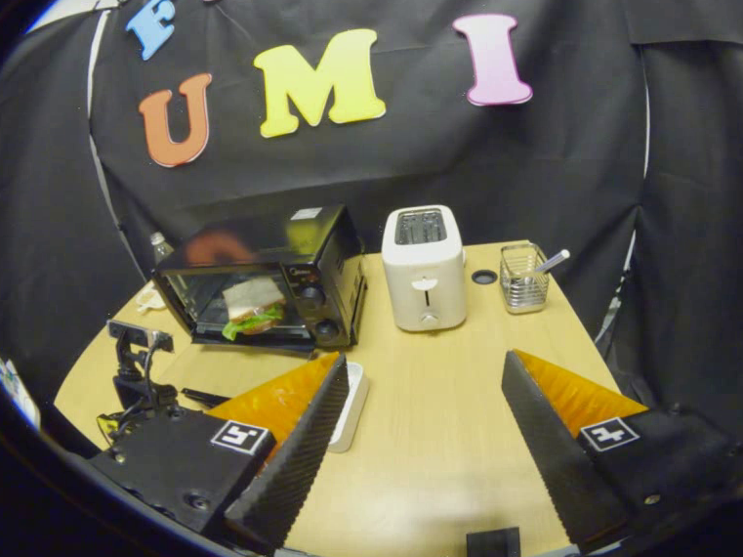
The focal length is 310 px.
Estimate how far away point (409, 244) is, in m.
0.469
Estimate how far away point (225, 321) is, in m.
0.508
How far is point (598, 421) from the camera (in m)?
0.070
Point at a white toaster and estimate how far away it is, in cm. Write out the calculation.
Pixel: (424, 255)
Opposite edges: (384, 272), (463, 264)
Span in the image = √((463 - 384)² + (272 - 264)²) = 79 px
Real span ≈ 11.6 cm
Distance from the camera = focal length · real span / span in the image = 310 · 11.6 / 79 = 45.5 cm
